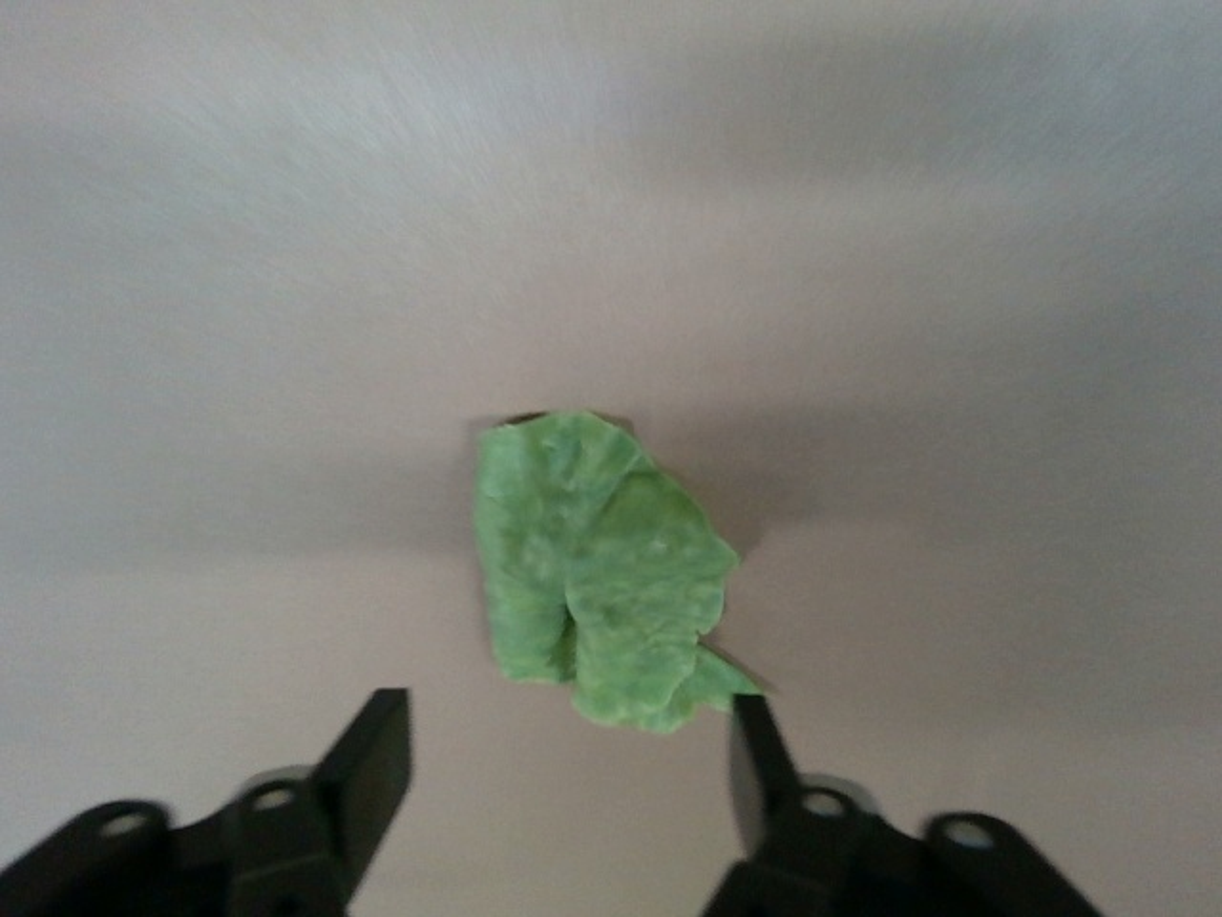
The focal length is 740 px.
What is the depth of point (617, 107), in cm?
20.0
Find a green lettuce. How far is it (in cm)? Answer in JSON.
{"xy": [604, 562], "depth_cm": 23.5}
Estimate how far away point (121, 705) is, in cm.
30.0
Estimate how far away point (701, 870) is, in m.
0.314
